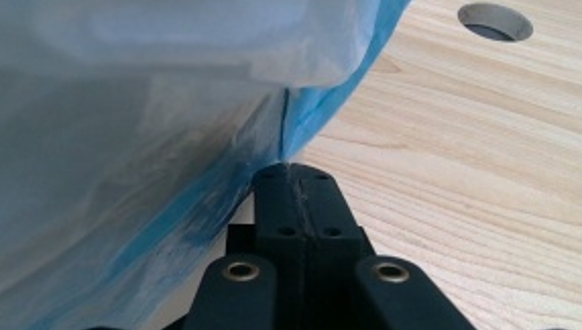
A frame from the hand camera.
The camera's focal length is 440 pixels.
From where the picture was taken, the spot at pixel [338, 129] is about twenty-four centimetres away.
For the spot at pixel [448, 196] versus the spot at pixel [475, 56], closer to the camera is the spot at pixel [448, 196].
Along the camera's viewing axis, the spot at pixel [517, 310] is eighteen centimetres out.
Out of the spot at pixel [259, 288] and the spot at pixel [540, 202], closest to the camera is the spot at pixel [259, 288].
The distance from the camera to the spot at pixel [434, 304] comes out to seven centimetres.
